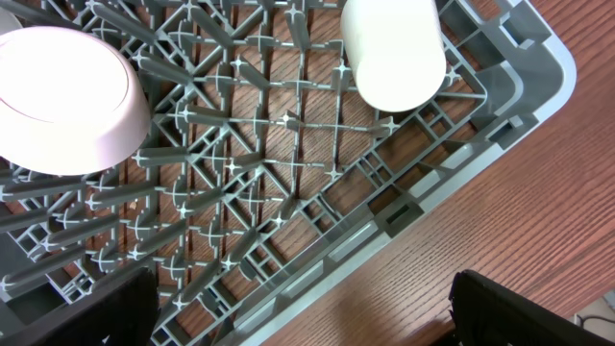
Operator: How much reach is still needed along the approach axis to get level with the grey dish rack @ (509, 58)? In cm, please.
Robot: Something like 17.6 cm.
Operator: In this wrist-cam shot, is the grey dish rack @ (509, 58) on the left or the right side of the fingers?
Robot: right
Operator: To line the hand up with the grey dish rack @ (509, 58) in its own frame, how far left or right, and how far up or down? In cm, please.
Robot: You'd move 15.3 cm to the right and 5.3 cm up.
